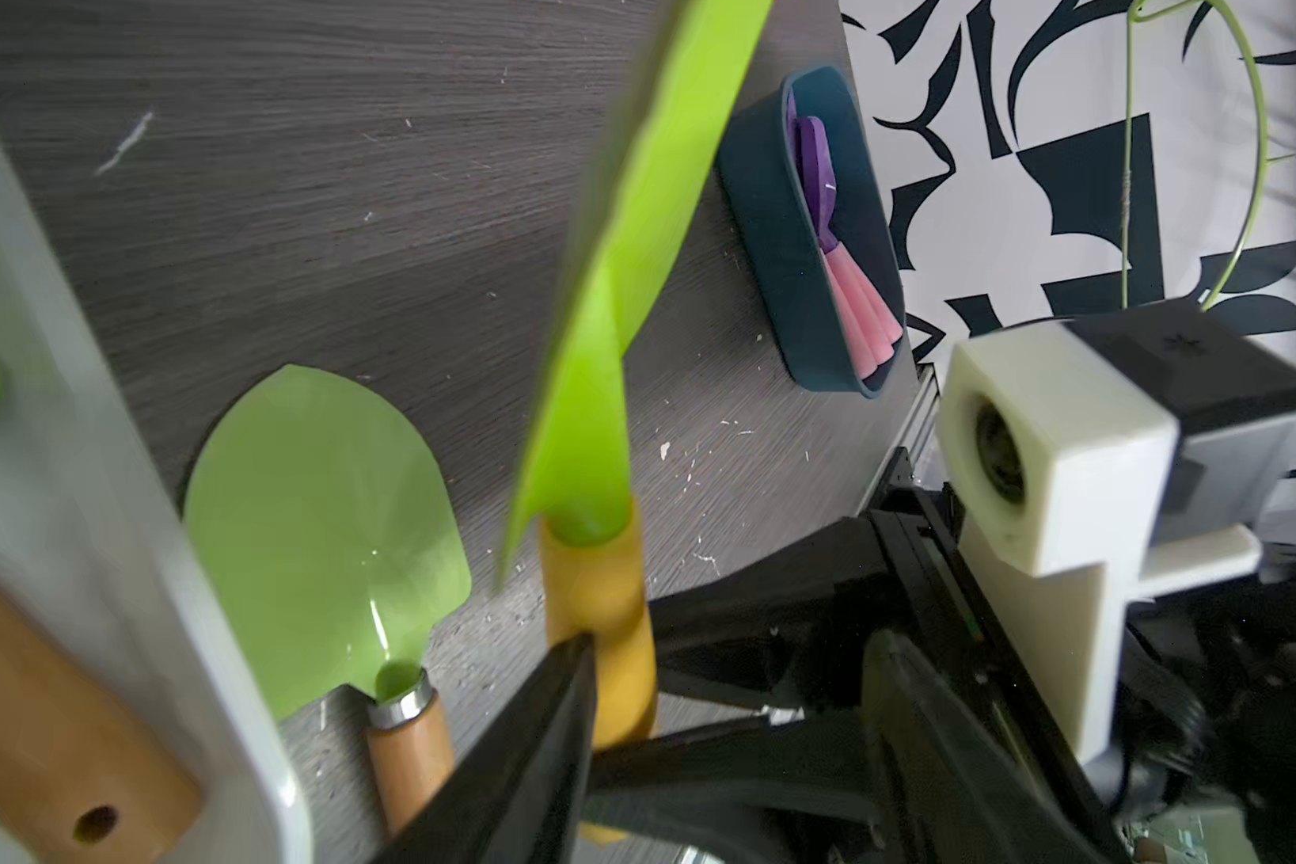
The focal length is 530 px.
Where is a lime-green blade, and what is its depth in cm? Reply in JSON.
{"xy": [319, 515], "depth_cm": 16.8}
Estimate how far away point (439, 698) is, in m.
0.183
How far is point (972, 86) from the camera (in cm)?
68.0
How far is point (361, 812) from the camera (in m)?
0.176
